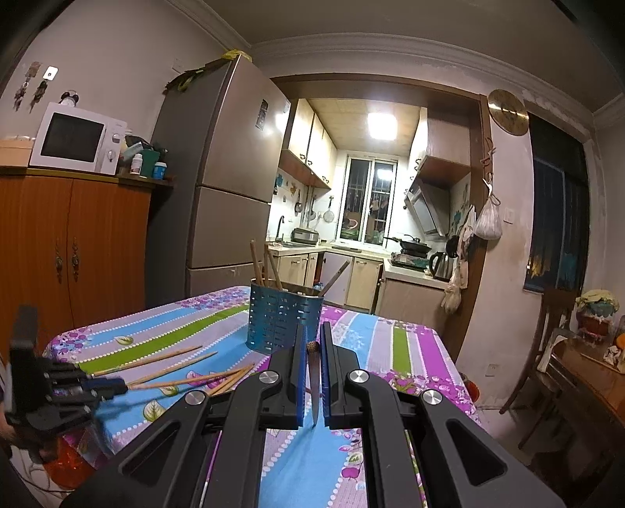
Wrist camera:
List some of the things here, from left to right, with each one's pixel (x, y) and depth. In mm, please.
- white bottle: [136, 161], 727 mm
- gray refrigerator: [222, 135], 881 mm
- blue metal utensil holder: [275, 315], 446 mm
- wooden cabinet: [303, 116], 2043 mm
- wooden cabinet: [313, 257], 2683 mm
- wooden cabinet: [363, 283], 3063 mm
- black frying pan: [414, 247], 2098 mm
- range hood: [429, 205], 1989 mm
- wooden cabinet: [440, 154], 1413 mm
- electric kettle: [441, 265], 1603 mm
- white plastic bag: [488, 226], 1071 mm

